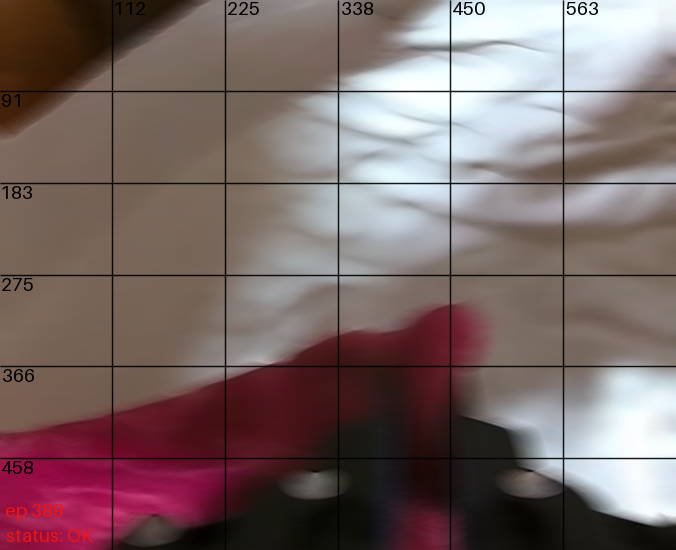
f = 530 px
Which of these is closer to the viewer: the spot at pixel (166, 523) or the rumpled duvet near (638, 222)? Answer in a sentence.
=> The spot at pixel (166, 523) sits closer.
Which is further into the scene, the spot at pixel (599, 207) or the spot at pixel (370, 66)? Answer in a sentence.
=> The spot at pixel (370, 66) is deeper.
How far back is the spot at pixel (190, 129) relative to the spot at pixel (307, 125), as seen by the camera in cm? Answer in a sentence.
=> The spot at pixel (190, 129) is 29.6 centimetres farther back.
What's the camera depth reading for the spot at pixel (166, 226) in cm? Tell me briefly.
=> Maybe 50.6 centimetres.
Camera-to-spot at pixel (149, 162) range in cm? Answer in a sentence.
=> It's 79.3 centimetres away.
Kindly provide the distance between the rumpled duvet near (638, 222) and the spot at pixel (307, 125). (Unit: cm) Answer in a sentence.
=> I get 31.6 centimetres.
